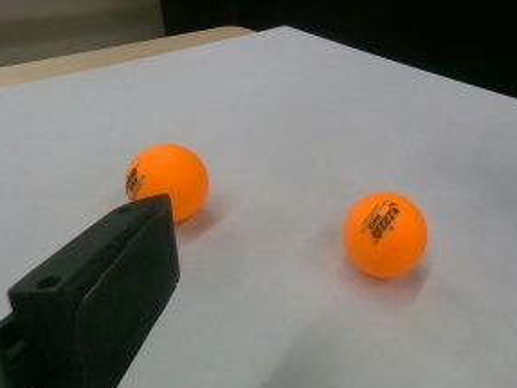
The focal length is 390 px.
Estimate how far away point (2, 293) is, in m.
0.159
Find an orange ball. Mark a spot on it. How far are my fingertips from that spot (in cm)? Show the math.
Where the fingertips would meet: pixel (354, 206), depth ≈ 11.2 cm
Orange ball: pixel (166, 170), depth ≈ 18.4 cm
Forward = object depth - fingertip depth = 18.4 - 11.2 = 7.2 cm
Right of the fingertips ≈ -8.2 cm
Down from the fingertips ≈ -1.3 cm
Total distance = sqrt(forward^2 + right^2 + down^2) = sqrt(7.2^2 + (-8.2)^2 + (-1.3)^2) = 11.0 cm
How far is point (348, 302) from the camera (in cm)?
17.7
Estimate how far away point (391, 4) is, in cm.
85.5
